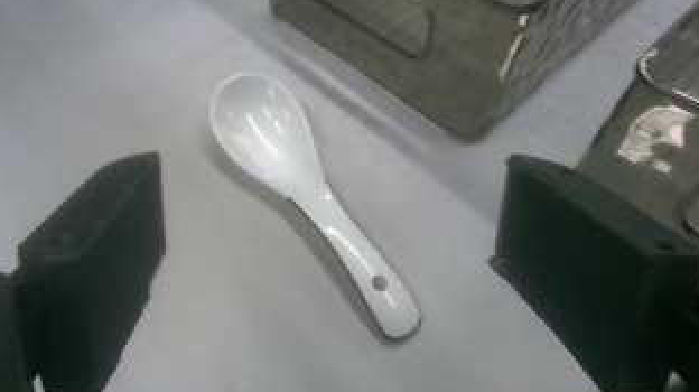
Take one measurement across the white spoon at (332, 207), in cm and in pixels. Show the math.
Actual size ≈ 12.6 cm
Edges: (223, 83), (414, 300)
Size in pixels = √((414 - 223)² + (300 - 83)²) = 289 px
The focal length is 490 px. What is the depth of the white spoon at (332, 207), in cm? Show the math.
Depth = focal length · actual size / size in pixels = 490 · 12.6 / 289 = 21.4 cm
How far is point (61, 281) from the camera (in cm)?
6.4
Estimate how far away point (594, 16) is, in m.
0.237
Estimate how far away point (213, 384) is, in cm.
17.0
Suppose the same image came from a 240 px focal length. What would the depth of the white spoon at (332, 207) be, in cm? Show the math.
Depth = focal length · actual size / size in pixels = 240 · 12.6 / 289 = 10.5 cm
